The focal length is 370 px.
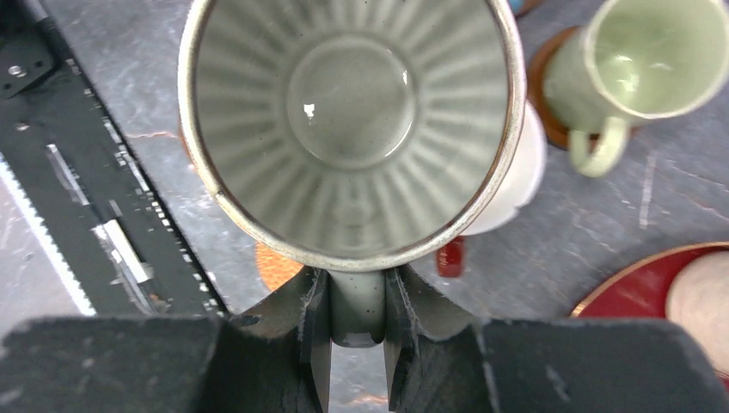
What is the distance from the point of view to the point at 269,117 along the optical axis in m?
0.13

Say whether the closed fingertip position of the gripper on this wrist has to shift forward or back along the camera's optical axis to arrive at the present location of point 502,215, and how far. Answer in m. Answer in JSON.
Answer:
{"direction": "forward", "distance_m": 0.102}

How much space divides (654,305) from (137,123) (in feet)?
1.69

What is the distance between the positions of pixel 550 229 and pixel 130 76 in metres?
0.43

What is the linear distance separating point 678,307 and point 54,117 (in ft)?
2.01

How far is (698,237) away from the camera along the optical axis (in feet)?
1.06

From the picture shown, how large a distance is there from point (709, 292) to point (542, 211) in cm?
14.0

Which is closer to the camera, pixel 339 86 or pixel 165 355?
pixel 165 355

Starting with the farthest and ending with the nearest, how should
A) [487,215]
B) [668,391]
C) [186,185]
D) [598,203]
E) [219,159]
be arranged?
[186,185], [598,203], [487,215], [219,159], [668,391]

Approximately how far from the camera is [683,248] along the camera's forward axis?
0.30 metres

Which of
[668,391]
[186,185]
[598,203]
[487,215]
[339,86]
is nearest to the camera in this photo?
[668,391]

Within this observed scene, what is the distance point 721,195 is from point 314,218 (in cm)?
38.3

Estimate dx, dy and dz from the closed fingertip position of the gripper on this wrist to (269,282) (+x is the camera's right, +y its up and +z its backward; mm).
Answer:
(-87, -54, -204)

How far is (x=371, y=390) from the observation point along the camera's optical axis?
354 mm

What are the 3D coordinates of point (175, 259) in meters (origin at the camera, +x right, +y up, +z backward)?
(-0.186, -0.051, -0.368)

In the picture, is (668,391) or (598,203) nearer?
(668,391)

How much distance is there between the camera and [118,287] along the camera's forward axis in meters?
0.37

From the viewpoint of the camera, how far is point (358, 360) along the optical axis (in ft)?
1.16

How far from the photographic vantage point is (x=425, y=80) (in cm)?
13.1

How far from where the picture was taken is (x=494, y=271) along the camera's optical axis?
1.116ft

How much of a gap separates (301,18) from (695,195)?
374mm

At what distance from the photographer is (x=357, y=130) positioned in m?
0.14

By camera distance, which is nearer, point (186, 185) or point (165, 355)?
point (165, 355)

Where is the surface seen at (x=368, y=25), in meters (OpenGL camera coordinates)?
(0.002, 0.063, -0.128)

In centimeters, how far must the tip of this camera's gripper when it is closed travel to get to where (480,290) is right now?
22.9

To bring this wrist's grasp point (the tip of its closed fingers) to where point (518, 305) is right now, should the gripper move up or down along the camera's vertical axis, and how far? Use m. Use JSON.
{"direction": "down", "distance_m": 0.073}

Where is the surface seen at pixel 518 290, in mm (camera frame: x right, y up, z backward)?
(143, -75, -339)
